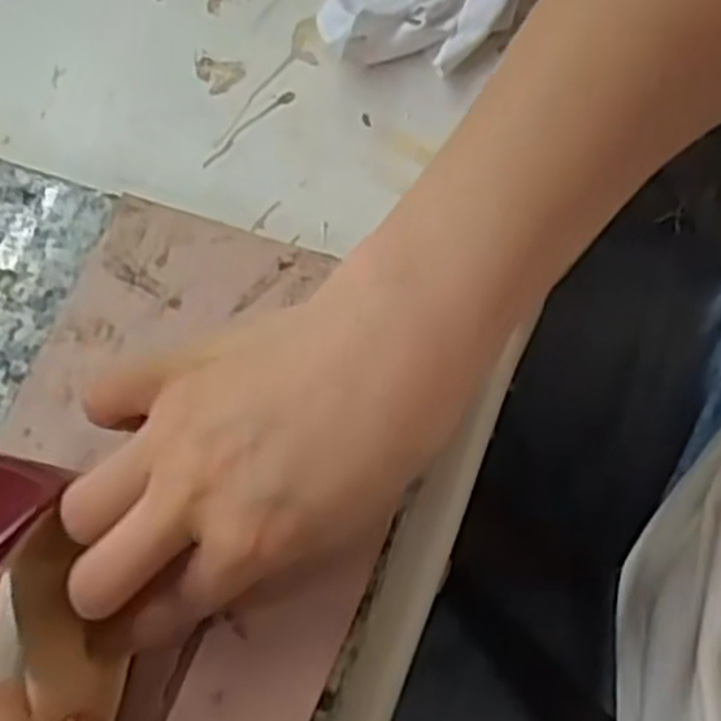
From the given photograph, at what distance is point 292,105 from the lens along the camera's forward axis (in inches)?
16.65

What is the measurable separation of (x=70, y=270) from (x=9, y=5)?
0.155m

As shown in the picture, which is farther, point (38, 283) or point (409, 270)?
point (38, 283)

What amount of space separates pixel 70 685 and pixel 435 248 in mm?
177

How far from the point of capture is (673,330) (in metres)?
0.477

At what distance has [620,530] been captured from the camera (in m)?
0.470

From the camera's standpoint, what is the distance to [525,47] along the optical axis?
30.4 cm

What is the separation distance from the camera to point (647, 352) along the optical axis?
1.567 feet

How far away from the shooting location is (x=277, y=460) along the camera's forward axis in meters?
0.275

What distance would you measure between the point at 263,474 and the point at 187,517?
2.7cm

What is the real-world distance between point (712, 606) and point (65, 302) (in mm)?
273

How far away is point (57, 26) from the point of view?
1.461 ft

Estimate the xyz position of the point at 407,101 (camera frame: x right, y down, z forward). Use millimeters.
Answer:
(20, -113, 420)

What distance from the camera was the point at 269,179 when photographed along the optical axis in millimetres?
414

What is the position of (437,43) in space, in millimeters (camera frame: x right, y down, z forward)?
(33, -137, 415)

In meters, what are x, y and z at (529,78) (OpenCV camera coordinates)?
(0.054, -0.090, 0.306)

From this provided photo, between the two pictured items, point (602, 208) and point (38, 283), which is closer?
point (602, 208)

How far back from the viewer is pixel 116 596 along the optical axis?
0.295 m

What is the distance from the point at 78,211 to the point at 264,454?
0.166 m

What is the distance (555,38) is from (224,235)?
5.77 inches
